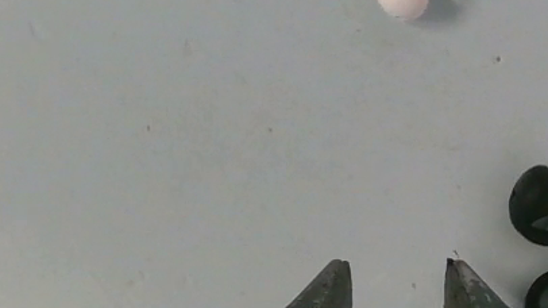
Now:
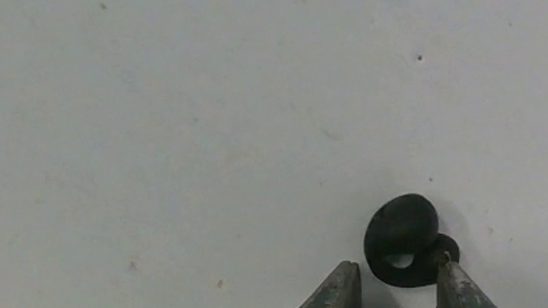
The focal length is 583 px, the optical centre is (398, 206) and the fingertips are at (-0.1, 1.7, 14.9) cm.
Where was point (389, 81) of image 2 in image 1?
[479, 87]
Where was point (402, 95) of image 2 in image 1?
[495, 93]
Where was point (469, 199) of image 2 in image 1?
out of view
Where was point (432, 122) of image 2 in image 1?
[531, 102]
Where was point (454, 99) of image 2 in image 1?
[542, 76]
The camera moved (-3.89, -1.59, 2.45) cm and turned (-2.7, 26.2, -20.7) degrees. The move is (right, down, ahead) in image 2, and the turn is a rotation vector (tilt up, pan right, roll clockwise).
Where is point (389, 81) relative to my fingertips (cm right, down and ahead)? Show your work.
Match in image 1: (479, 87)
Lens distortion: small
Corrected for the turn = (479, 87) rotated by (2.7, -26.2, 20.7) degrees = (256, 43)
Parallax in x = 256 - 389 = -133 px
Pixels from centre = 256 - 398 = -142 px
Depth = (focal length * move right - pixels from centre * move ahead) / parallax = (583 * (-3.89) - (-142) * 2.45) / (-133) = (-2267.87 - (-347.9)) / (-133) = -1919.97 / (-133) = 14.4 cm
Right of the camera = (x - centre x) * depth / focal length = (389 - 398) * 14.4 / 583 = -0.2 cm
Down from the camera = (y - centre y) * depth / focal length = (81 - 206) * 14.4 / 583 = -3.1 cm
Offset = (right, down, depth) - fingertips = (-0.2, -3.1, 14.4) - (-0.1, 1.7, 14.9) = (-0.1, -4.8, -0.5) cm
Between the fingers? no
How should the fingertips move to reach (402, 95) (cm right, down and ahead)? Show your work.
Match in image 1: (495, 93)
Lens distortion: small
Corrected for the turn = (495, 93) rotated by (2.7, -26.2, 20.7) degrees = (269, 56)
Parallax in x = 269 - 402 = -133 px
Pixels from centre = 269 - 398 = -129 px
Depth = (focal length * move right - pixels from centre * move ahead) / parallax = (583 * (-3.89) - (-129) * 2.45) / (-133) = (-2267.87 - (-316.05)) / (-133) = -1951.82 / (-133) = 14.7 cm
Right of the camera = (x - centre x) * depth / focal length = (402 - 398) * 14.7 / 583 = 0.1 cm
Down from the camera = (y - centre y) * depth / focal length = (95 - 206) * 14.7 / 583 = -2.8 cm
Offset = (right, down, depth) - fingertips = (0.1, -2.8, 14.7) - (-0.1, 1.7, 14.9) = (0.2, -4.5, -0.2) cm
Between the fingers? no
